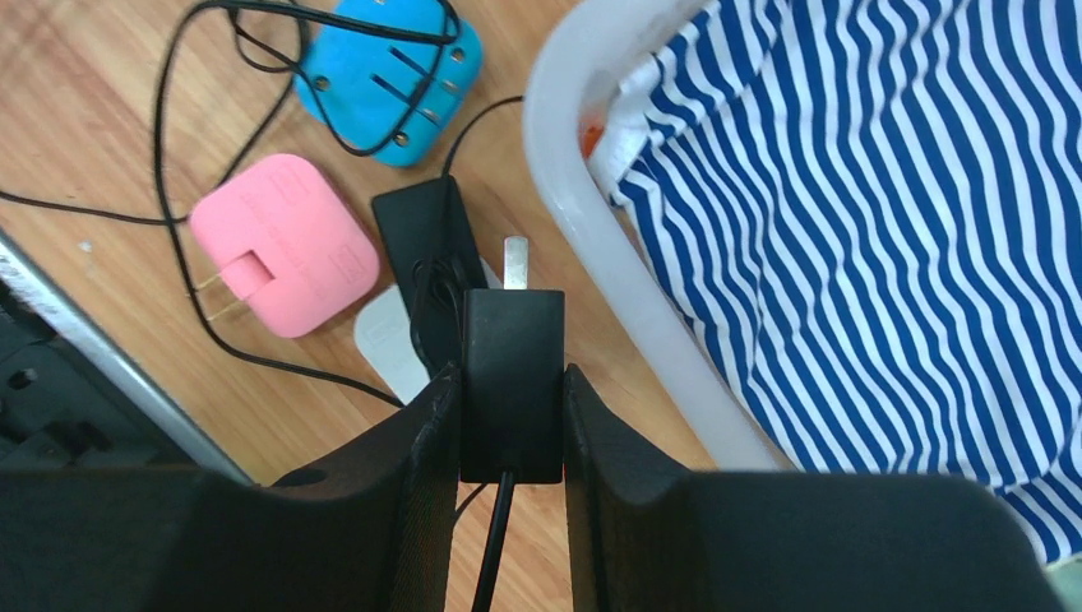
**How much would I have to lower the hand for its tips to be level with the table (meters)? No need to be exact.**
0.11

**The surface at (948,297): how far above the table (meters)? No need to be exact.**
0.05

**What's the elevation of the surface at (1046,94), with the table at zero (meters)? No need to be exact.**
0.06

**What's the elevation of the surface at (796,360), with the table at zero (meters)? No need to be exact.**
0.04

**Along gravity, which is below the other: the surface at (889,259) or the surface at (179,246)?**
surface at (179,246)

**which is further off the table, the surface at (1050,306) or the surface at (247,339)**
surface at (1050,306)

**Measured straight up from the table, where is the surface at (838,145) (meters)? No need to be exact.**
0.04

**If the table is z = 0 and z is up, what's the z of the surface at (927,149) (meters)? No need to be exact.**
0.05

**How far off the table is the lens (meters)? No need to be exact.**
0.25

